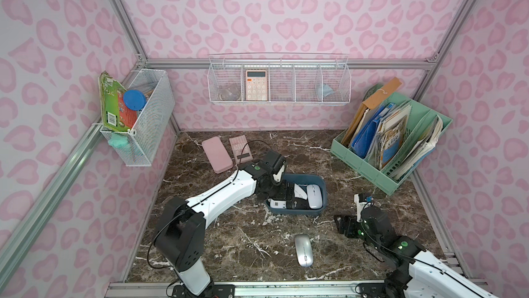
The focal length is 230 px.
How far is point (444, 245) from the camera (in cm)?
87.3
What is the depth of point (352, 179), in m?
1.035
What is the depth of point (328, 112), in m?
1.197
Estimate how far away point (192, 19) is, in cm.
86.1
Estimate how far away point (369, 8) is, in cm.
83.9
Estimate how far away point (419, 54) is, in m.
0.965
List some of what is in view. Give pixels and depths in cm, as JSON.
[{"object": "white flat computer mouse", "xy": [298, 192], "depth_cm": 95.7}, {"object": "black computer mouse", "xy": [298, 204], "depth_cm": 90.4}, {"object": "silver computer mouse", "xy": [303, 245], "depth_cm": 86.6}, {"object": "white boxy computer mouse", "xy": [274, 204], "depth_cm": 90.6}, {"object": "teal storage box", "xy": [301, 179], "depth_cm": 100.4}, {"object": "white slim computer mouse", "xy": [315, 199], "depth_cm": 95.2}]
